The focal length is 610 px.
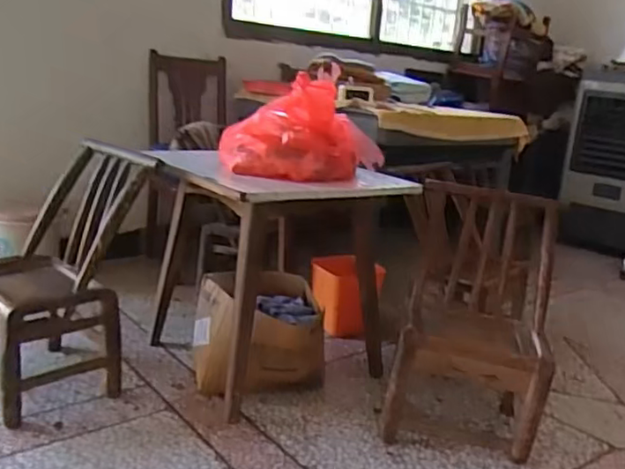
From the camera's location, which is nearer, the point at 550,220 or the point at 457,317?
the point at 457,317

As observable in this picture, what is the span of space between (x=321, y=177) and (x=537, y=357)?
2.443 feet

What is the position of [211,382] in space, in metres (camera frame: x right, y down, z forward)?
(-0.284, 0.415, 1.747)

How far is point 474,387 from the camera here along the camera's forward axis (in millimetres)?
1900

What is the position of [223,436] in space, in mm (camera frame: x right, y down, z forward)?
(-225, 513, 1573)

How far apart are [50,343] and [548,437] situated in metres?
1.54

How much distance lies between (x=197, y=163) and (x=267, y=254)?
1.730 ft

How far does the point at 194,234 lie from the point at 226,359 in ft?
2.79

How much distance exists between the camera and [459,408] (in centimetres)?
179.2

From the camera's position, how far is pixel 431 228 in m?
2.07

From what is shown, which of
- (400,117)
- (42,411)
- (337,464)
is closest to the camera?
(337,464)

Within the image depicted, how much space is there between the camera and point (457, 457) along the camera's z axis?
1.55m

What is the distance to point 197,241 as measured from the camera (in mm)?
2423

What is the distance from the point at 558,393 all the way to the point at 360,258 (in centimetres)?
77.8

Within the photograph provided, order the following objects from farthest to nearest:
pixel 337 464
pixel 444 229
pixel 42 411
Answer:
pixel 444 229 > pixel 42 411 > pixel 337 464

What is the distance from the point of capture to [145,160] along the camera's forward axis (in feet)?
5.86

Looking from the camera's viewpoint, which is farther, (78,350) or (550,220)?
(78,350)

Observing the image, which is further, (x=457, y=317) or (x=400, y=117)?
(x=400, y=117)

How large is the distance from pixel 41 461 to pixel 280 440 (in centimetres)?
55.5

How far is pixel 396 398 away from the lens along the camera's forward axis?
154.4 centimetres

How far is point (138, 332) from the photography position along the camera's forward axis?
217.1 centimetres

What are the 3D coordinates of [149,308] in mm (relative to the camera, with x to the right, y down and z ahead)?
(-600, 271, 2301)

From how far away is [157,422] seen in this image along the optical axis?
5.316 feet
